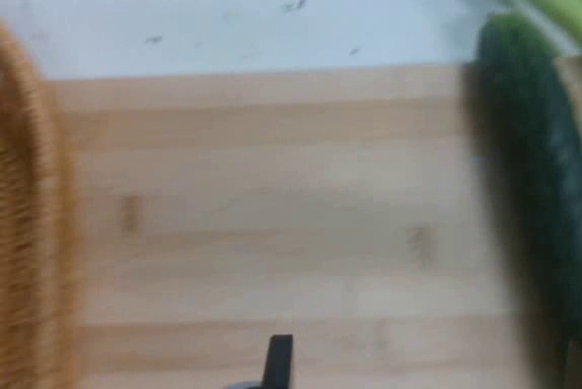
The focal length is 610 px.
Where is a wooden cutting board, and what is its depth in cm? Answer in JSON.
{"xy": [325, 207], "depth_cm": 31.9}
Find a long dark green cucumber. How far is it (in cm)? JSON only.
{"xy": [530, 114], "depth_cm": 29.1}
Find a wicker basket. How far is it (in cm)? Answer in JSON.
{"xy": [27, 175], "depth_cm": 32.2}
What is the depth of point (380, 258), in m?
0.312
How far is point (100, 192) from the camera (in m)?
0.327
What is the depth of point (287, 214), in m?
0.319
